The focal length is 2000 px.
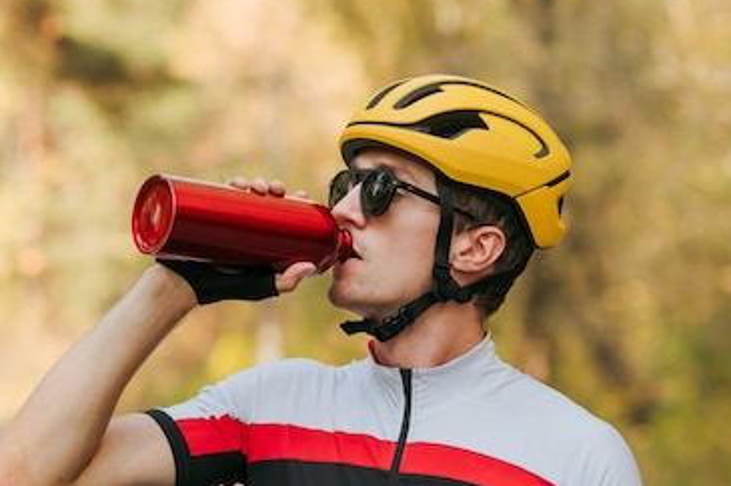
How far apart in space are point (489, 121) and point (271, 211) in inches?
15.7

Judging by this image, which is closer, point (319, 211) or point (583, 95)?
point (319, 211)

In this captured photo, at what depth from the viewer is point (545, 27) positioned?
23954 mm

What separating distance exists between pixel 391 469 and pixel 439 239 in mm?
373

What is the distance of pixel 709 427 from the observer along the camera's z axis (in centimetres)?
2349

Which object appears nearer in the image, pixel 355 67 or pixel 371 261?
pixel 371 261

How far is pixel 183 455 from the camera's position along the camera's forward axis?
10.3 feet

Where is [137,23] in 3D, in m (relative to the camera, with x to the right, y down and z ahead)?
(-5.54, -5.34, 48.63)

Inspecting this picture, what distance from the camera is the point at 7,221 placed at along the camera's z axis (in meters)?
57.7

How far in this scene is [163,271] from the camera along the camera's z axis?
2980 millimetres

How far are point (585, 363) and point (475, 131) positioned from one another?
26223 mm

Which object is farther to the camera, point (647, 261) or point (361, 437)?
point (647, 261)

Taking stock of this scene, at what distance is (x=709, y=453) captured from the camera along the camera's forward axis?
2352 centimetres

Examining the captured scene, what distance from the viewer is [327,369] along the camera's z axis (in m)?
3.19

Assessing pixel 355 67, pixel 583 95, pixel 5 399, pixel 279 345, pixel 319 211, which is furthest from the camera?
pixel 5 399

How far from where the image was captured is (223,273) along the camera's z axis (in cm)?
299

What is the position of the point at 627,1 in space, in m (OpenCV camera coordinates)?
(3.13, -2.89, 23.98)

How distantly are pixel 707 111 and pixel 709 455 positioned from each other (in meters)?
5.14

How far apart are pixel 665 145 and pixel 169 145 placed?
2693 cm

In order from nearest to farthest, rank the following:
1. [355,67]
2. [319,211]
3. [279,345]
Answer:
[319,211] < [355,67] < [279,345]

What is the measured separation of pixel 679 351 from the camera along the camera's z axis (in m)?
23.2

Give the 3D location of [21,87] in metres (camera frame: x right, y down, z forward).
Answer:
(-4.13, -1.87, 23.99)

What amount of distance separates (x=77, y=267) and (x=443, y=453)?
50.0 metres
